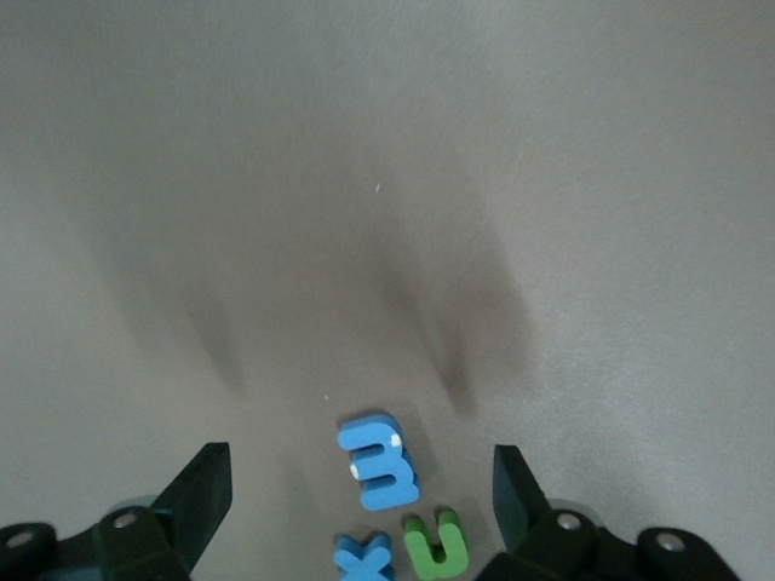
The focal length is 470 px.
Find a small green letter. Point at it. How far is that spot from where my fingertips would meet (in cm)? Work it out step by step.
Where the fingertips would meet: at (361, 473), depth ~ 16.4 cm
Small green letter: at (445, 562), depth ~ 18.9 cm
Ahead = object depth - fingertip depth = 18.9 - 16.4 = 2.5 cm
Right of the fingertips ~ 3.2 cm
Down from the fingertips ~ 4.6 cm
Total distance = sqrt(ahead**2 + right**2 + down**2) = sqrt(2.5**2 + 3.2**2 + 4.6**2) = 6.1 cm
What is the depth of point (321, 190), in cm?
17.3
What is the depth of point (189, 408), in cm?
19.7
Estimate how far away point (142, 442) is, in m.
0.203
